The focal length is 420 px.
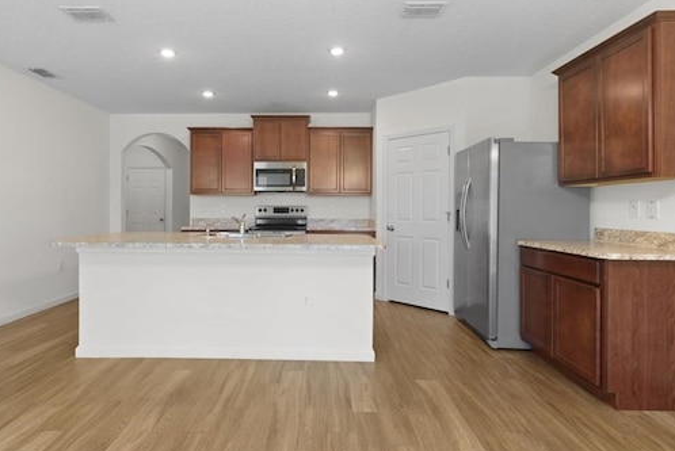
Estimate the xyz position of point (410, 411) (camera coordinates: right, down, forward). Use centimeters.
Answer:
(41, 107, 244)

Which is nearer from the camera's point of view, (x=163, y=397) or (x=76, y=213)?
(x=163, y=397)

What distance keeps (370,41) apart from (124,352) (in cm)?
322

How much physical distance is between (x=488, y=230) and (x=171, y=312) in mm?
2705

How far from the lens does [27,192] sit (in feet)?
14.5

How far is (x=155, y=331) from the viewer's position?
3.25 m

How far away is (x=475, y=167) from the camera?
4.02 m

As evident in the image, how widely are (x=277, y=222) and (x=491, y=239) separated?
328 centimetres

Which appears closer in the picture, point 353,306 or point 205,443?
point 205,443

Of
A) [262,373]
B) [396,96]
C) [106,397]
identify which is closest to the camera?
[106,397]

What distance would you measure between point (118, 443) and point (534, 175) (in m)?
3.49

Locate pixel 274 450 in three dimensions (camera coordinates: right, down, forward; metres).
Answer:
(-0.30, 1.08, 2.00)

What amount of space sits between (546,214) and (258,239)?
241cm

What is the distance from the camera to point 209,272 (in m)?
3.26

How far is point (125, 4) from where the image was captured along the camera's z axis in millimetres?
2840

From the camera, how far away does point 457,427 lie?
7.46ft

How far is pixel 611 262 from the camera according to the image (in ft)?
8.28

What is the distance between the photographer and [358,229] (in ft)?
19.7

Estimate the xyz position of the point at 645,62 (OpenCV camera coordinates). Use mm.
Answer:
(1793, -948, 2567)

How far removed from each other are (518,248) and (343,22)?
2296mm

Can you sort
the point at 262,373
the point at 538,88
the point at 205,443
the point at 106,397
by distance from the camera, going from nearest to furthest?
the point at 205,443, the point at 106,397, the point at 262,373, the point at 538,88

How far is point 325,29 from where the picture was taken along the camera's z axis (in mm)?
3293
